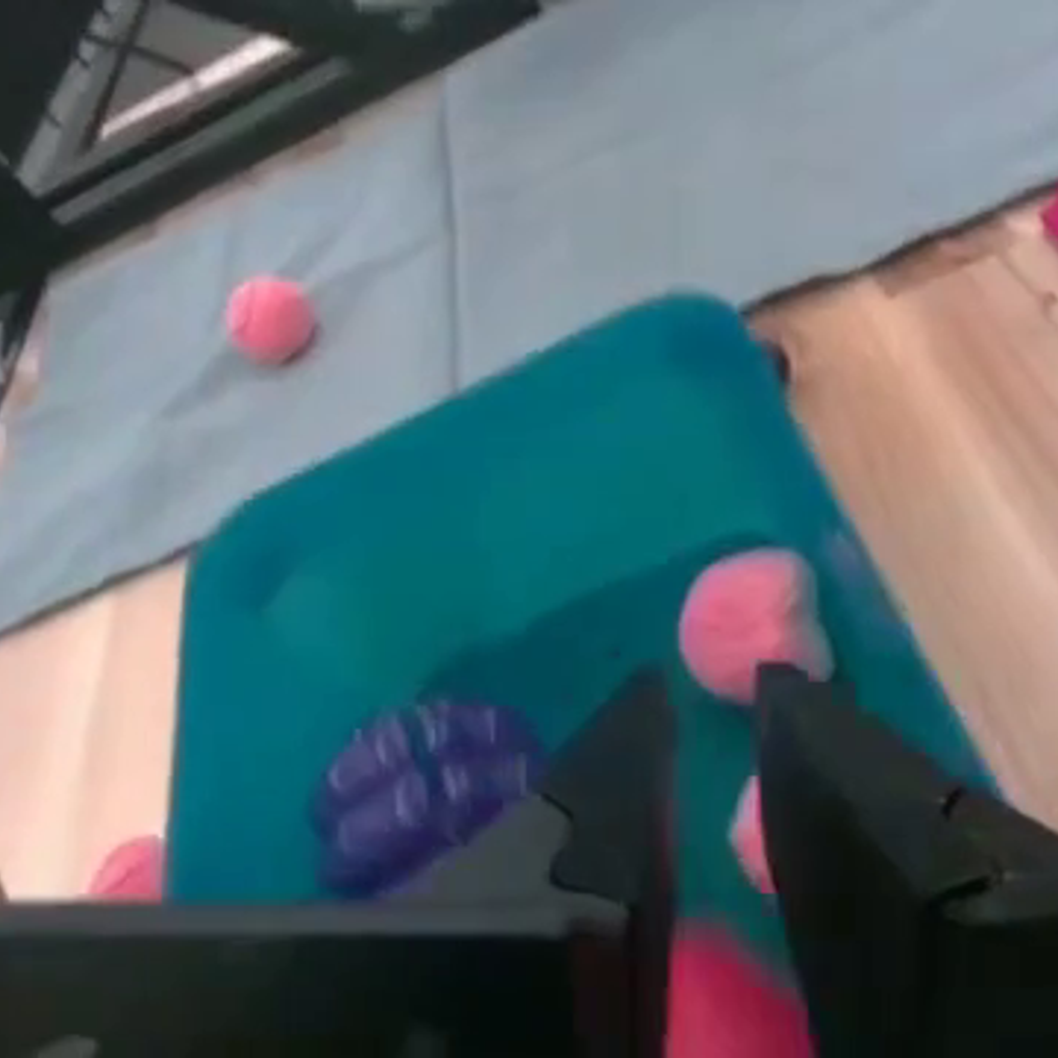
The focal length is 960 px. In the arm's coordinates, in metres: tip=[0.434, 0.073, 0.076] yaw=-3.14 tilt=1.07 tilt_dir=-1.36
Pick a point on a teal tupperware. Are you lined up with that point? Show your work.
Teal tupperware: at (506, 592)
Going straight down, the gripper lands at: (850, 924)
Error right in the image: about -0.070 m
Error up in the image: about 0.081 m
Image right, in the arm's axes = (cos(yaw), sin(yaw)) = (cos(-3.14), sin(-3.14)) = (-1.000, -0.002)
Image up, in the arm's axes = (-sin(yaw), cos(yaw)) = (0.002, -1.000)
Move = error right * image right + error up * image up = -0.070 * (-1.000, -0.002) + 0.081 * (0.002, -1.000) = (0.070, -0.081) m
Target = tip + move = (0.434, 0.073) + (0.070, -0.081) = (0.504, -0.008) m
Length of the move = sqrt(0.070^2 + (-0.081)^2) = 0.107 m
Lined up (within 0.02 m)? 0.107 >= 0.02, so no
